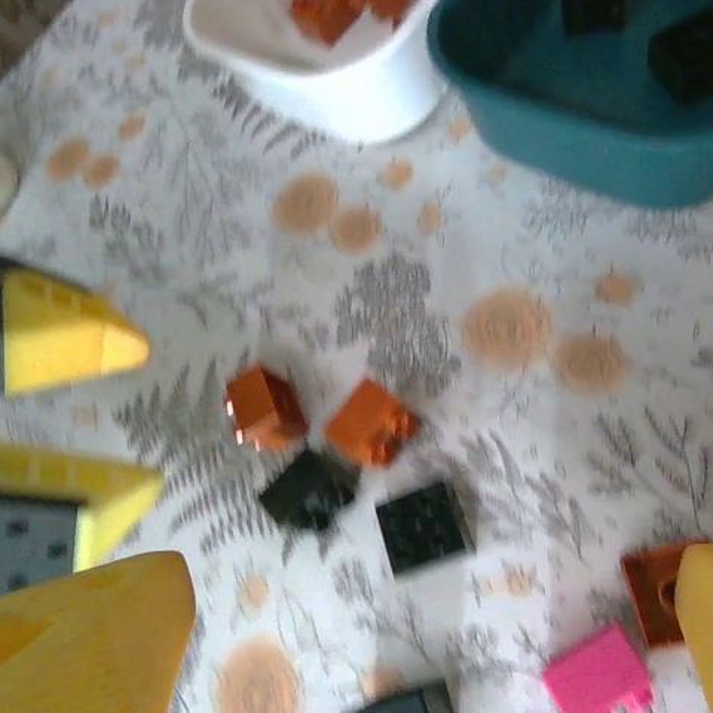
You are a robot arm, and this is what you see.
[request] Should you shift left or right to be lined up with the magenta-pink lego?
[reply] right
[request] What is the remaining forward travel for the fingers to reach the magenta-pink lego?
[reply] around 2.2 inches
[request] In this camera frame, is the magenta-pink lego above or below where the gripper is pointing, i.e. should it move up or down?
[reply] down
